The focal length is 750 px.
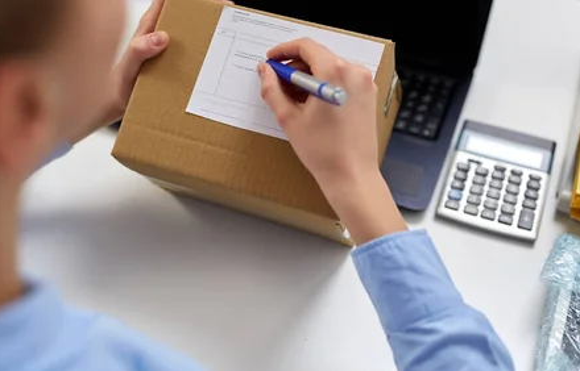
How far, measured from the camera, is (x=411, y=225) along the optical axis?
740 millimetres

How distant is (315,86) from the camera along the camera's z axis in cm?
60

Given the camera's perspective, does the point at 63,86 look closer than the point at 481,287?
Yes

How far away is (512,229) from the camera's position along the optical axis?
2.39 ft

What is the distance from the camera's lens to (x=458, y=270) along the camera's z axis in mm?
710

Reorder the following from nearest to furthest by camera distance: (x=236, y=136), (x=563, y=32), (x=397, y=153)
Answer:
(x=236, y=136) < (x=397, y=153) < (x=563, y=32)

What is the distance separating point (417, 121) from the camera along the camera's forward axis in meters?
0.81

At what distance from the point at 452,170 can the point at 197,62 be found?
0.29 metres

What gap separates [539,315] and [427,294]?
0.53ft

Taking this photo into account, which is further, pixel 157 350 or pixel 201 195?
pixel 201 195

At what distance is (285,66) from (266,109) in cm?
4

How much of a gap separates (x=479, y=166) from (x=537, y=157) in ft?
0.23

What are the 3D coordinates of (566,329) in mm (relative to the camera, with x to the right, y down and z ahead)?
(234, 122, 639)

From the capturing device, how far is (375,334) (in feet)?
2.16

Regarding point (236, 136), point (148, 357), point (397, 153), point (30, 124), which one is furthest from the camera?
point (397, 153)

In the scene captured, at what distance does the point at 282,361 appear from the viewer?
0.63 metres

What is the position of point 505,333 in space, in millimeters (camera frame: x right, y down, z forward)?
(190, 131, 662)

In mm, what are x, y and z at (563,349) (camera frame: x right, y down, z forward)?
(228, 137, 629)

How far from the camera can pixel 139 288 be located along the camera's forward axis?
68 cm

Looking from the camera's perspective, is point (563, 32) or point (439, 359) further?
point (563, 32)

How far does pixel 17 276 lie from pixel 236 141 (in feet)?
0.86

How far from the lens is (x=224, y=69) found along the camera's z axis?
26.0 inches

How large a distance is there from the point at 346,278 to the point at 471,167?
0.19 metres
